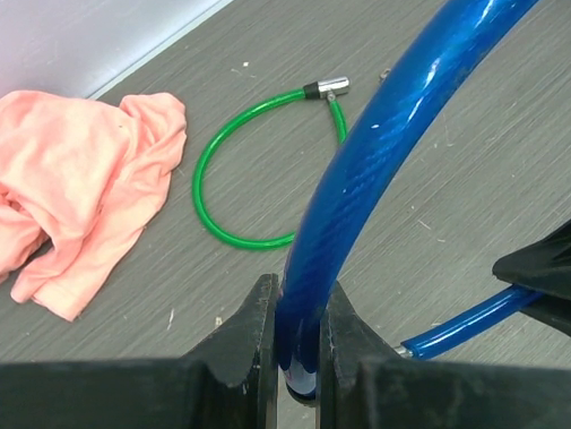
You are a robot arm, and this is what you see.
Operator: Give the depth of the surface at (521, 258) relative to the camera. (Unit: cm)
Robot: ~21.8 centimeters
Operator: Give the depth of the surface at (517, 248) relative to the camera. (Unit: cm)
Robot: ~48.7 centimeters
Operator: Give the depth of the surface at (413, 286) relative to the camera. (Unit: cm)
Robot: ~48.7 centimeters
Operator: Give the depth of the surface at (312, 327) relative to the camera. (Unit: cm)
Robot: ~10.8 centimeters
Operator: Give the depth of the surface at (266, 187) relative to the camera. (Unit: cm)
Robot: ~55.6 centimeters
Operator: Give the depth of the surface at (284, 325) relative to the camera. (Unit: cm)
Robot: ~10.9 centimeters
